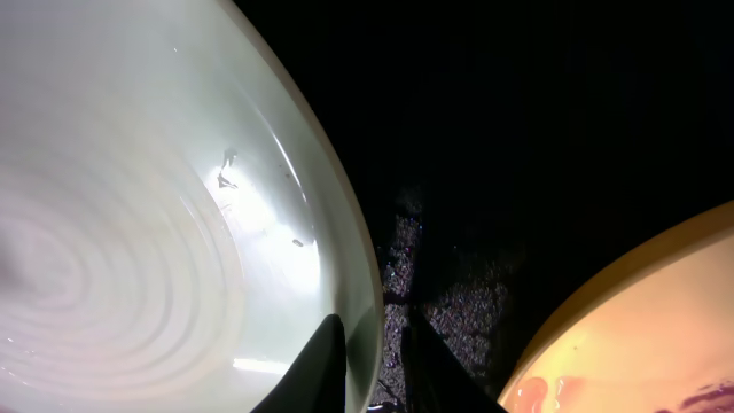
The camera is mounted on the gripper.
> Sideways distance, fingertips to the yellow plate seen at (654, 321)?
It comes to 7.2 cm to the right.
